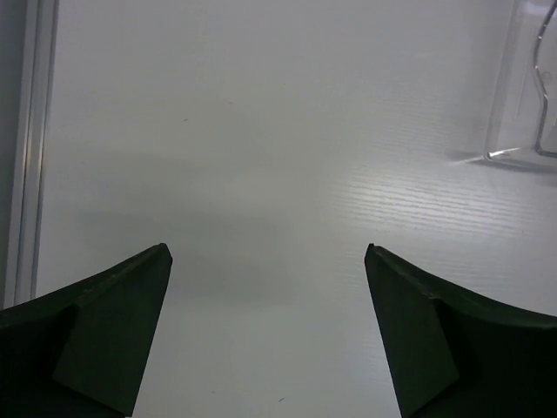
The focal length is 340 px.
Query: Tell me: the spot at pixel x=397, y=310 or the spot at pixel x=422, y=165, which is nearer the camera?
A. the spot at pixel x=397, y=310
B. the spot at pixel x=422, y=165
Result: A.
Query: Next, the distance between the spot at pixel x=422, y=165 and the spot at pixel x=274, y=111.
A. 28.9 centimeters
B. 13.5 centimeters
C. 6.4 centimeters
Result: B.
Query: Distance, the spot at pixel x=308, y=182 to the spot at pixel x=134, y=264?
A. 30.8 centimeters
B. 48.3 centimeters
C. 19.7 centimeters
Result: C.
Query: Could you work out the distance between the spot at pixel x=297, y=158 and the spot at pixel x=406, y=152?
A. 99.2 centimeters
B. 45.2 centimeters
C. 20.6 centimeters
D. 9.4 centimeters
Result: D.
Query: Looking at this photo, what's the depth of the spot at pixel x=308, y=182?
A. 29.5 centimeters
B. 76.0 centimeters
C. 47.3 centimeters
D. 18.4 centimeters
Result: A.
Query: How far is the spot at pixel x=406, y=152 from where the picture was taken?
A. 14.3 centimeters
B. 7.1 centimeters
C. 29.1 centimeters
Result: C.
Query: Distance of the spot at pixel x=297, y=158 from the lens?
A. 29.4 centimeters
B. 17.0 centimeters
C. 50.9 centimeters
Result: A.
Query: Between the spot at pixel x=134, y=264 and the spot at pixel x=274, y=111, which is at greater depth?
A. the spot at pixel x=134, y=264
B. the spot at pixel x=274, y=111
Result: B.
